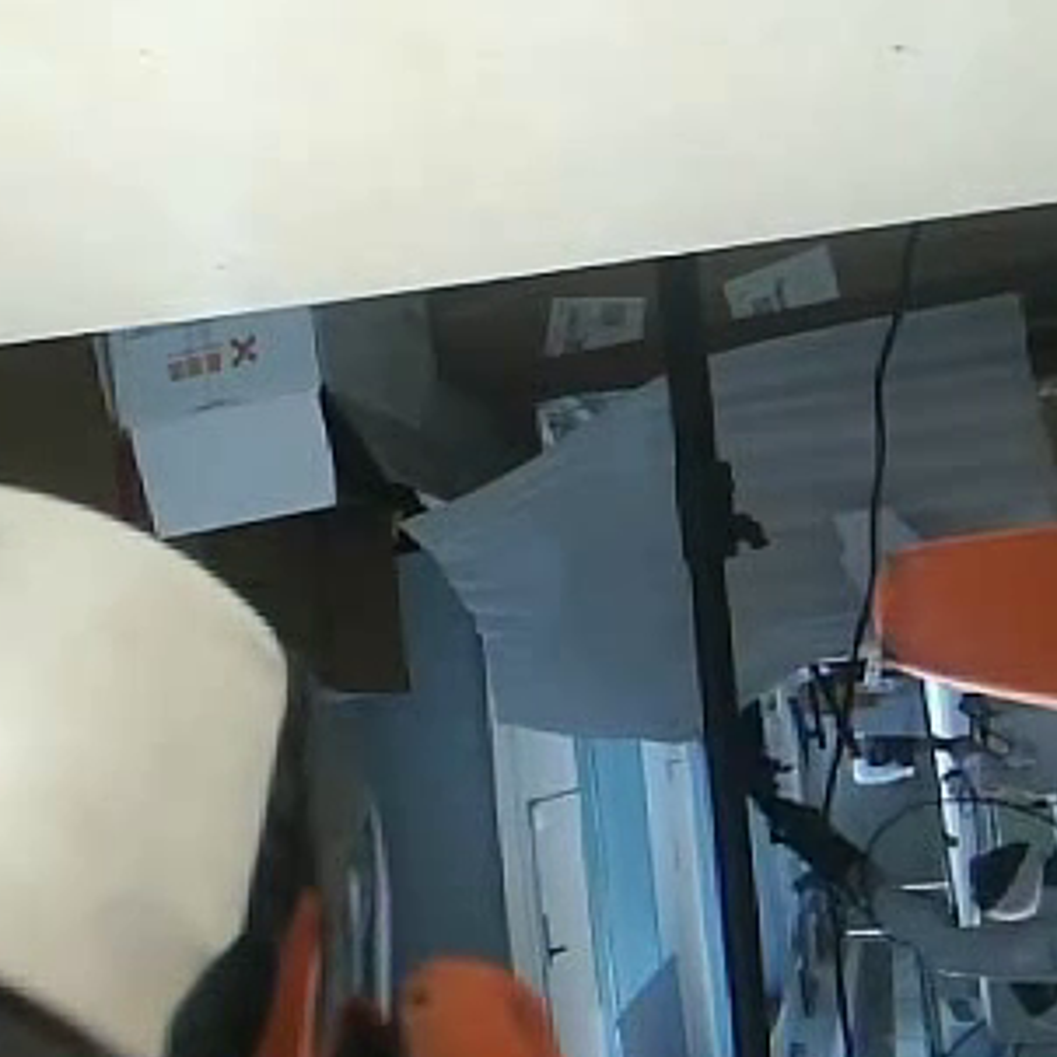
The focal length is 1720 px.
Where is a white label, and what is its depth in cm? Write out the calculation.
Location: (792, 281)
Endpoints: (726, 298), (834, 271)
Span in the image = √((834 − 726)² + (298 − 271)²) = 111 px
Real span ≈ 10.4 cm
Depth = focal length × real span / span in the image = 1720 × 10.4 / 111 = 161.2 cm
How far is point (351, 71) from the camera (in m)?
0.546
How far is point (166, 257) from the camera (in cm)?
71.8
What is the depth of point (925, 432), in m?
1.611
